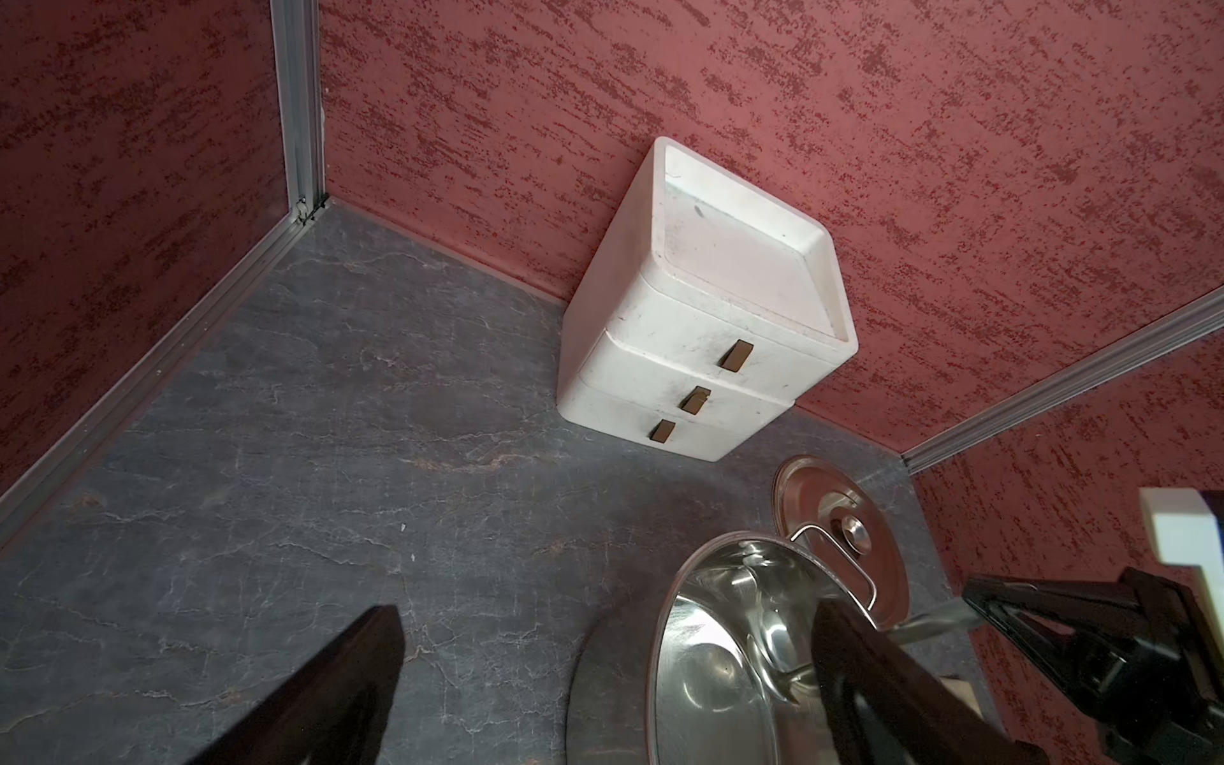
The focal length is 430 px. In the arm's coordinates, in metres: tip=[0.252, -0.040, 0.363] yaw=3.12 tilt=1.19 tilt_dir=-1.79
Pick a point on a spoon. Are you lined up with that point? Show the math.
Spoon: at (929, 623)
Spot straight below the gripper: (413, 715)
Gap right in the image ~ 0.323 m
Gap up in the image ~ 0.047 m
Image right, in the arm's axes = (cos(yaw), sin(yaw)) = (cos(3.12), sin(3.12)) = (-1.000, 0.022)
Image up, in the arm's axes = (-sin(yaw), cos(yaw)) = (-0.022, -1.000)
Move = gap right * image right + gap up * image up = 0.323 * (-1.000, 0.022) + 0.047 * (-0.022, -1.000) = (-0.324, -0.040) m
Target = tip + move = (0.252, -0.040) + (-0.324, -0.040) = (-0.072, -0.080) m
Length of the move = sqrt((-0.324)**2 + (-0.040)**2) = 0.326 m
Lined up (within 0.02 m)? 0.326 >= 0.02, so no
